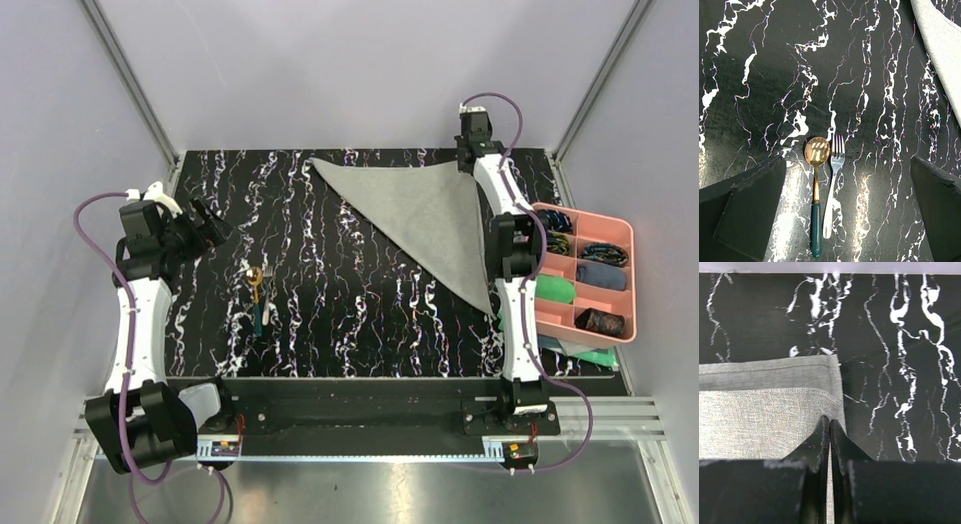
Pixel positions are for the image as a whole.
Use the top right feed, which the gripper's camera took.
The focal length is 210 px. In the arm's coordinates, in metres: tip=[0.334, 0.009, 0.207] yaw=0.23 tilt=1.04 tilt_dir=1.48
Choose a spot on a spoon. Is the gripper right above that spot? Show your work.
Spoon: pixel (816, 186)
Going straight down, the gripper lands at: (789, 155)
Error right in the image ≈ 0.041 m
Error up in the image ≈ -0.047 m
Image right, in the arm's axes = (cos(yaw), sin(yaw)) = (cos(0.23), sin(0.23)) = (0.974, 0.228)
Image up, in the arm's axes = (-sin(yaw), cos(yaw)) = (-0.228, 0.974)
Move = error right × image right + error up × image up = 0.041 × (0.974, 0.228) + (-0.047) × (-0.228, 0.974) = (0.051, -0.036) m
Target = tip + move = (0.334, 0.009) + (0.051, -0.036) = (0.385, -0.027) m
Distance to move = √(0.051² + (-0.036)²) = 0.062 m
Lined up (within 0.02 m)? 0.062 ≥ 0.02, so no
